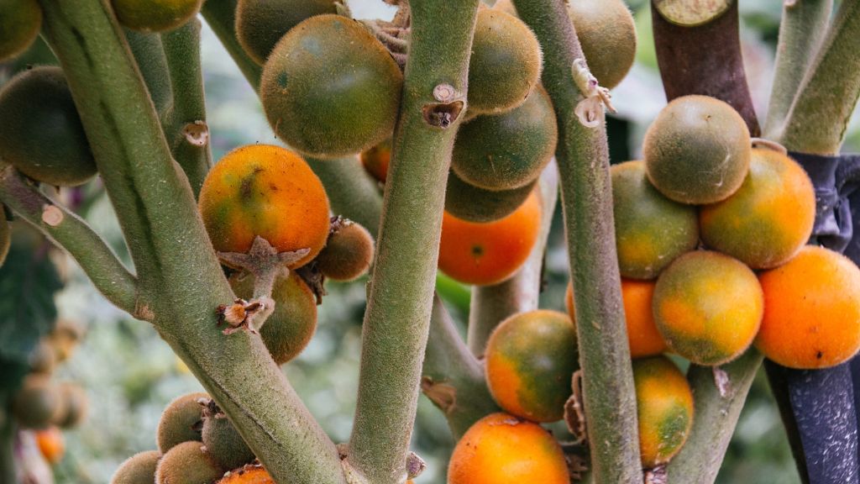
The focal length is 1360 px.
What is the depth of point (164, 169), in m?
0.488
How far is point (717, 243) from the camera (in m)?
0.632
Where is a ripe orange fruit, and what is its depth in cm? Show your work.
Position in the image: (264, 202)
Edges: (203, 184), (327, 220)
Size in the image = √((327 - 203)² + (220 - 184)²) = 129 px
Physical size ≈ 5.0 cm
Depth = focal length × physical size / size in the image = 1360 × 5.0 / 129 = 52.7 cm
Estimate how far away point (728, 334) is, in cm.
60.6
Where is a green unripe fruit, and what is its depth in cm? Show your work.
Position in the image: (330, 87)
Edges: (285, 35), (379, 142)
Size in the image = √((379 - 285)² + (142 - 35)²) = 142 px
Physical size ≈ 5.3 cm
Depth = focal length × physical size / size in the image = 1360 × 5.3 / 142 = 50.8 cm
